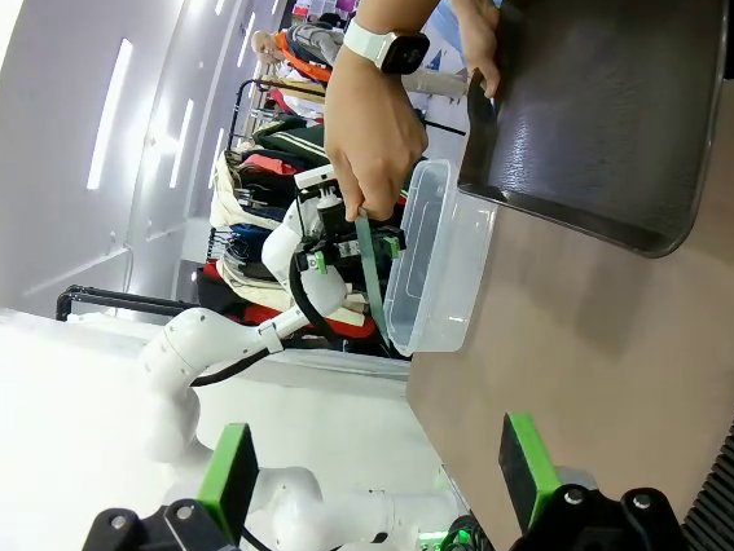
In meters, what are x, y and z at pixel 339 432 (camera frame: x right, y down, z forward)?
(-0.121, 0.695, 1.982)

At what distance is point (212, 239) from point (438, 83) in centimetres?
218.7

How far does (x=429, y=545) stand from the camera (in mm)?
869

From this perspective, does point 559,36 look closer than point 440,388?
Yes

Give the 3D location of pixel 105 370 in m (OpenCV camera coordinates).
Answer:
(-1.130, 0.400, 1.766)

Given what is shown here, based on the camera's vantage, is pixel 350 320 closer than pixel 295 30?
Yes

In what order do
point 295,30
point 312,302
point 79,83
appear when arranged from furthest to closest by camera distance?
point 295,30
point 79,83
point 312,302

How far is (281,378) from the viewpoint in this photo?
2007mm

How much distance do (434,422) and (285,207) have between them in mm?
1277

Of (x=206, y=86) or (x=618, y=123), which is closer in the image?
(x=618, y=123)

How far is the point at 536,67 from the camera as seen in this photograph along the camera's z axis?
47.4 centimetres

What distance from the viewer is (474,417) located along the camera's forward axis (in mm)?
685

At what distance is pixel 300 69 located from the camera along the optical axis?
10.405ft

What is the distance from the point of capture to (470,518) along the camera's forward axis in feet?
2.797

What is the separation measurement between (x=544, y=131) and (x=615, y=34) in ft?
0.442

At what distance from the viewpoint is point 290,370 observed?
2.103 metres

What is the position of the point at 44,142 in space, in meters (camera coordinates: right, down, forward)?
(-1.777, -0.752, 2.071)

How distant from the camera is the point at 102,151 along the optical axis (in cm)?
292.6

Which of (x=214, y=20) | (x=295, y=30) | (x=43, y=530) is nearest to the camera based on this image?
(x=43, y=530)

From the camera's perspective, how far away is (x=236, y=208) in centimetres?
187.1

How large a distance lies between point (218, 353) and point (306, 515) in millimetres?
367

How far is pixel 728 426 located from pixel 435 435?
0.602 meters

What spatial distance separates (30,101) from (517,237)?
236.2 centimetres
